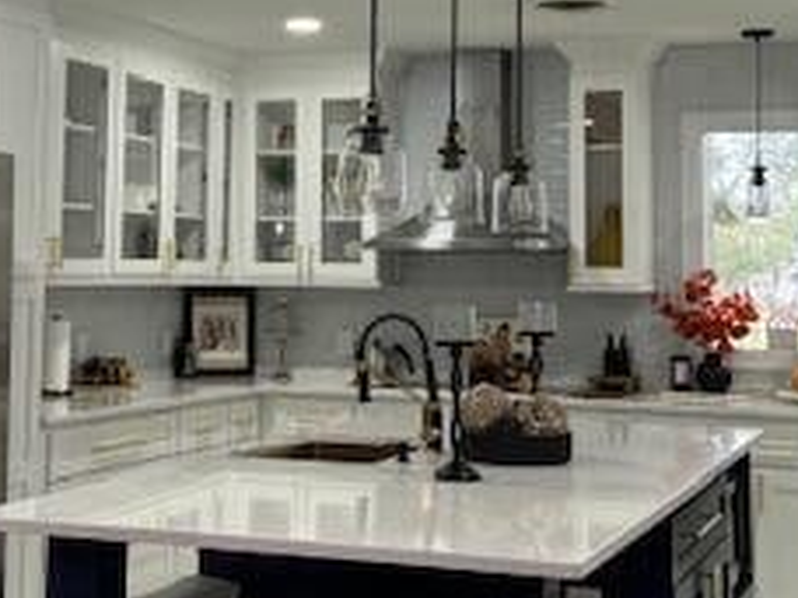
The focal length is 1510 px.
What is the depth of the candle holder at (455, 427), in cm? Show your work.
Opposite edges: (457, 339), (457, 483)
Physical span ≈ 36.3 cm
Span in pixels = 483 - 339 = 144 px
Distance = focal length * physical span / span in pixels = 1510 * 36.3 / 144 = 380.6 cm
